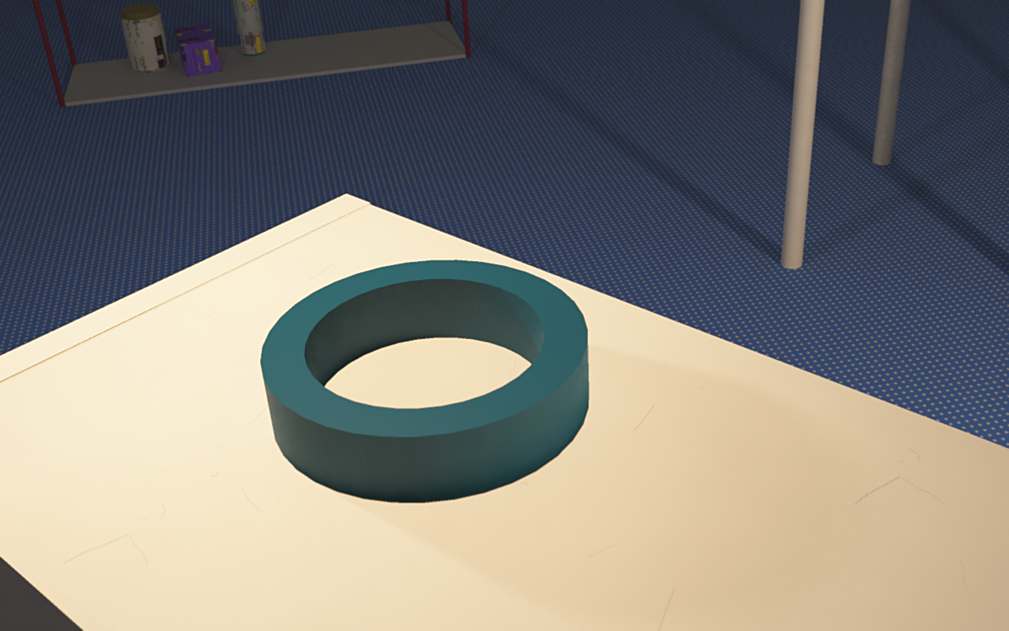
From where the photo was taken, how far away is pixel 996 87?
2126 mm

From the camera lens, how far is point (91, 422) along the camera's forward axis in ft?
1.271

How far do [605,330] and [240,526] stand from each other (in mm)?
147

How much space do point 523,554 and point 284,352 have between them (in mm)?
104

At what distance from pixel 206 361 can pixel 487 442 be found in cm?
12.8

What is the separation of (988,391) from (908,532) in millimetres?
1111

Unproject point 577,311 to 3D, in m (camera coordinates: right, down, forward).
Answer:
(0.024, -0.001, 0.384)

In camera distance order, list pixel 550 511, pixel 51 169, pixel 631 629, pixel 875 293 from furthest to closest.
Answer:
pixel 51 169 > pixel 875 293 > pixel 550 511 > pixel 631 629

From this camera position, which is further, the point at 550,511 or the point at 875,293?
the point at 875,293

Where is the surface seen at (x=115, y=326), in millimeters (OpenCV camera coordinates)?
(-144, 4, 439)

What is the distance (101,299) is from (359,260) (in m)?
1.269

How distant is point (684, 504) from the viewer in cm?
33.7

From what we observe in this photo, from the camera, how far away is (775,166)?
1889 mm

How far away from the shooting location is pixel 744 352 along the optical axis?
0.401m

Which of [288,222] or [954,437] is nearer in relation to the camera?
[954,437]

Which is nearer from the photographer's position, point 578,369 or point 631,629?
point 631,629

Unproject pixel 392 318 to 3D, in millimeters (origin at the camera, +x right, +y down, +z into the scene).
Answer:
(-39, 1, 412)

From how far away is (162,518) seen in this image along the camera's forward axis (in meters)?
0.344

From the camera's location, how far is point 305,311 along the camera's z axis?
393 millimetres

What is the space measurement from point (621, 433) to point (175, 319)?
0.587 ft

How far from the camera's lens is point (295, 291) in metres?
0.454

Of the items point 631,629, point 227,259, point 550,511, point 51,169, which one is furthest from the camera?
point 51,169

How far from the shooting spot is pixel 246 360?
16.32 inches
